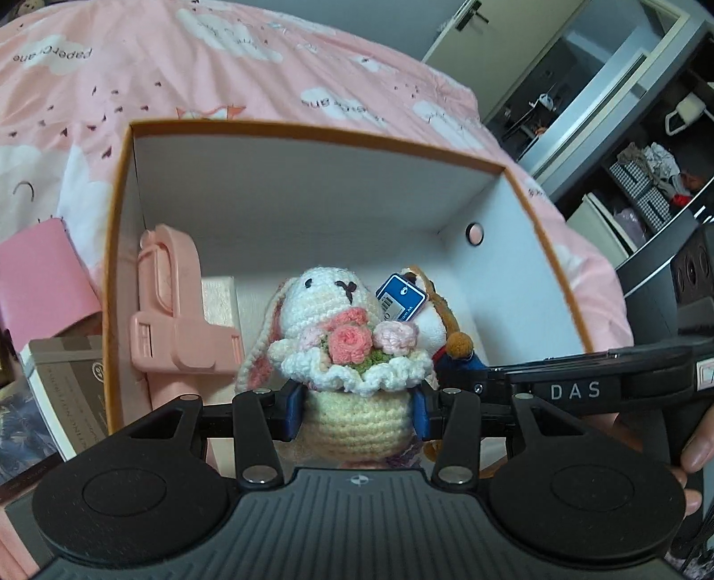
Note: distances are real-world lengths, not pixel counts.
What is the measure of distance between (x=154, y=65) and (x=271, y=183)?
36.5cm

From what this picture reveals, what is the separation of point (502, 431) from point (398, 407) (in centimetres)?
4.0

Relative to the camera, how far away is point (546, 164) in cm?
269.4

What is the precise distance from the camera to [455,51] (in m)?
1.642

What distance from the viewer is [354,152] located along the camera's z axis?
212 mm

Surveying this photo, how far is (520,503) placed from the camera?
4.7 centimetres

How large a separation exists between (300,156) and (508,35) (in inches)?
93.48

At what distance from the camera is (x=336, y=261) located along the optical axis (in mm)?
292

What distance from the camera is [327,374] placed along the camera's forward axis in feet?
0.371

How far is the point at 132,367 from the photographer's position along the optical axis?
0.401 feet

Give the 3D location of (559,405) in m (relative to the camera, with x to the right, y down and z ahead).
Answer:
(0.077, 0.041, 0.106)

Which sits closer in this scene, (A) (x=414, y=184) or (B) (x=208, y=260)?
(B) (x=208, y=260)

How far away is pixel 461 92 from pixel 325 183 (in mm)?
1109

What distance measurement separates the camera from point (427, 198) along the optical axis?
293 millimetres

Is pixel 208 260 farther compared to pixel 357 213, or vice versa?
pixel 357 213

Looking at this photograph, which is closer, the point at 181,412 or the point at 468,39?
the point at 181,412

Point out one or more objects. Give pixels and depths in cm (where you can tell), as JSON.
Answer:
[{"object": "open orange-rimmed box", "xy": [121, 188], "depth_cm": 12.3}, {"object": "book", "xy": [63, 393]}, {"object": "crocheted white bunny", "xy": [344, 339], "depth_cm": 12.2}, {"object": "pink bedspread", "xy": [268, 63], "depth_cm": 49.1}]

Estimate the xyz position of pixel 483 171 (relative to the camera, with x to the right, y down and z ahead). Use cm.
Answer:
(11.1, -11.2, 26.8)
